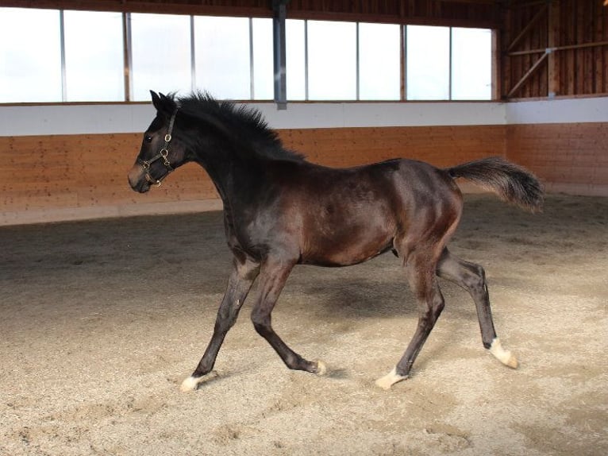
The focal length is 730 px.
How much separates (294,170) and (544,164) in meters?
14.0

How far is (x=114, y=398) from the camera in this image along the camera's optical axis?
163 inches

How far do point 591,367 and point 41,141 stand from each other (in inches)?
449

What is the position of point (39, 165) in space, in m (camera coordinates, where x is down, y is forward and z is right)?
(-1.14, 13.41, -4.86)

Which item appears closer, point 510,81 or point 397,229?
point 397,229

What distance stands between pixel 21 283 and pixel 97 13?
811 centimetres

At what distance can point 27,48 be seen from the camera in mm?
13508

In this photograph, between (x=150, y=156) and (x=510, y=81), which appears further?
(x=510, y=81)

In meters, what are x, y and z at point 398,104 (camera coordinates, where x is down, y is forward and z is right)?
(-2.87, 16.97, 2.20)

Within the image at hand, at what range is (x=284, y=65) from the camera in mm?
15438

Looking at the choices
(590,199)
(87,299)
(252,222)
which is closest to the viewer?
(252,222)

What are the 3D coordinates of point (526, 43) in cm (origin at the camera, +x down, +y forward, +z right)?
(-468, 1850, 564)

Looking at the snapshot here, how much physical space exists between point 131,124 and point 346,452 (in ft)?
39.0

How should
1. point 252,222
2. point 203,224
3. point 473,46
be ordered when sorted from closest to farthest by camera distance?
1. point 252,222
2. point 203,224
3. point 473,46

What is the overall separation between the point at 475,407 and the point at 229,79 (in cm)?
1266

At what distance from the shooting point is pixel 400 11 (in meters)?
17.2

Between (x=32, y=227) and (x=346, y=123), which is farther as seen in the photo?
(x=346, y=123)

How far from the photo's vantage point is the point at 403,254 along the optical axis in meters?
4.43

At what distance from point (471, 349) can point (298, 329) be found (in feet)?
4.38

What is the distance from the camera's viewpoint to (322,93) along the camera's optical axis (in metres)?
16.6

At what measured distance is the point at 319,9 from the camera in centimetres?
1627

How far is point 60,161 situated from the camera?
1361cm

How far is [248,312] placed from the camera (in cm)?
623
